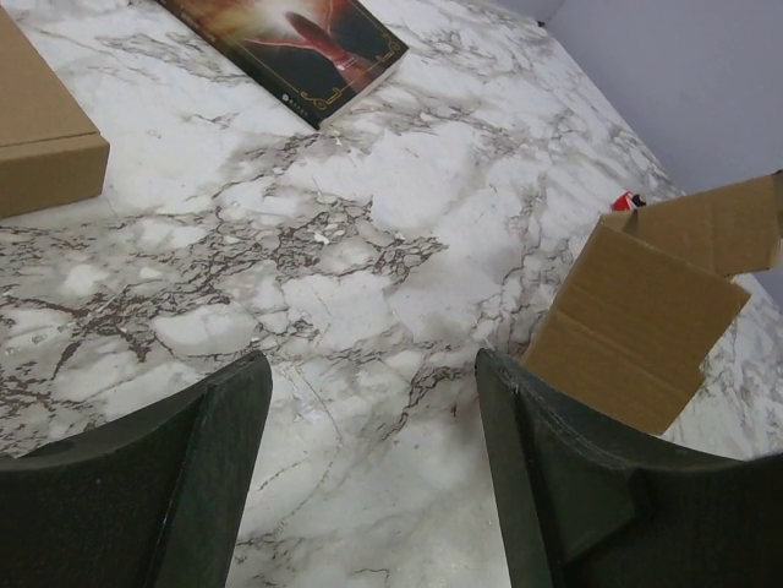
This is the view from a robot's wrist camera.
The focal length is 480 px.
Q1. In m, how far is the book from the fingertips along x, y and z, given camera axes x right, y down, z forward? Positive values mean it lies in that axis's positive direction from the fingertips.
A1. -0.046, -0.189, 0.181

